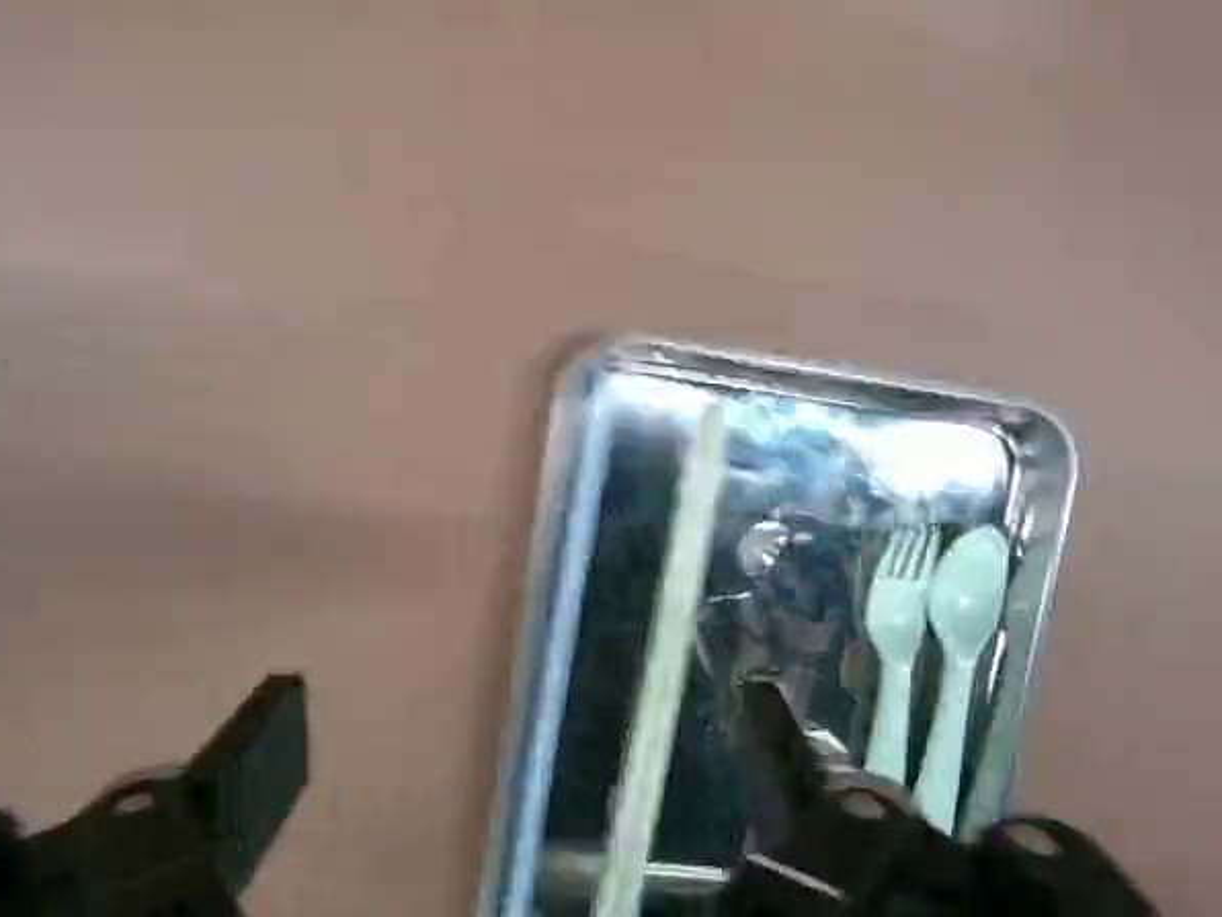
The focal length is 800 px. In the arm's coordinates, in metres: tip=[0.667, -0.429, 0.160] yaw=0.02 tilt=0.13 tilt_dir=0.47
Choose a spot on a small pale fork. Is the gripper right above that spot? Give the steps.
Small pale fork: at (894, 620)
Going straight down, the gripper lands at: (508, 533)
Gap right in the image ≈ 0.159 m
Gap up in the image ≈ -0.038 m
Image right, in the arm's axes = (cos(yaw), sin(yaw)) = (cos(0.02), sin(0.02)) = (1.000, 0.020)
Image up, in the arm's axes = (-sin(yaw), cos(yaw)) = (-0.020, 1.000)
Move = gap right × image right + gap up × image up = 0.159 × (1.000, 0.020) + (-0.038) × (-0.020, 1.000) = (0.160, -0.035) m
Target = tip + move = (0.667, -0.429) + (0.160, -0.035) = (0.827, -0.464) m
Distance to move = √(0.160² + (-0.035)²) = 0.164 m
Lined up (within 0.02 m)? 0.164 ≥ 0.02, so no
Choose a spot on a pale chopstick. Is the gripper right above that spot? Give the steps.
Pale chopstick: at (663, 632)
Going straight down, the gripper lands at: (508, 533)
Gap right in the image ≈ 0.061 m
Gap up in the image ≈ -0.040 m
Image right, in the arm's axes = (cos(yaw), sin(yaw)) = (cos(0.02), sin(0.02)) = (1.000, 0.020)
Image up, in the arm's axes = (-sin(yaw), cos(yaw)) = (-0.020, 1.000)
Move = gap right × image right + gap up × image up = 0.061 × (1.000, 0.020) + (-0.040) × (-0.020, 1.000) = (0.062, -0.039) m
Target = tip + move = (0.667, -0.429) + (0.062, -0.039) = (0.729, -0.468) m
Distance to move = √(0.062² + (-0.039)²) = 0.073 m
Lined up (within 0.02 m)? 0.073 ≥ 0.02, so no
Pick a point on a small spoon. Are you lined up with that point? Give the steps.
Small spoon: at (966, 606)
Going straight down, the gripper lands at: (508, 533)
Gap right in the image ≈ 0.186 m
Gap up in the image ≈ -0.032 m
Image right, in the arm's axes = (cos(yaw), sin(yaw)) = (cos(0.02), sin(0.02)) = (1.000, 0.020)
Image up, in the arm's axes = (-sin(yaw), cos(yaw)) = (-0.020, 1.000)
Move = gap right × image right + gap up × image up = 0.186 × (1.000, 0.020) + (-0.032) × (-0.020, 1.000) = (0.187, -0.028) m
Target = tip + move = (0.667, -0.429) + (0.187, -0.028) = (0.854, -0.457) m
Distance to move = √(0.187² + (-0.028)²) = 0.189 m
Lined up (within 0.02 m)? 0.189 ≥ 0.02, so no
